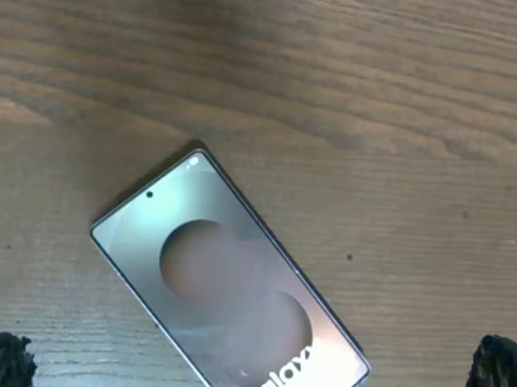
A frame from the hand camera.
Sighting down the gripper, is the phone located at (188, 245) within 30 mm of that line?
No
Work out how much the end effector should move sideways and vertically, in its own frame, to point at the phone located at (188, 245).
Shift 1.4 in left and 2.9 in down.
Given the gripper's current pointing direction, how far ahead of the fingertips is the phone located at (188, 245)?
6.3 in more.
